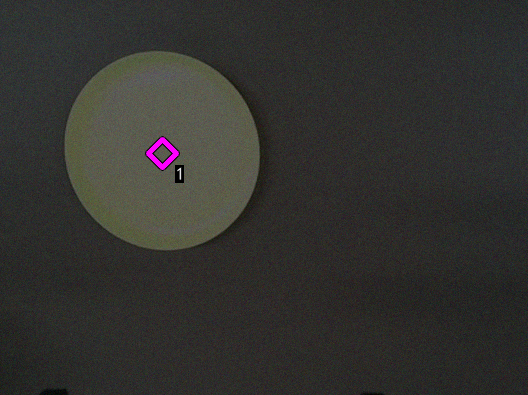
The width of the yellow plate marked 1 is 18.7 centimeters.
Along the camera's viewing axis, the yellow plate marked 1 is 47.2 centimeters out.
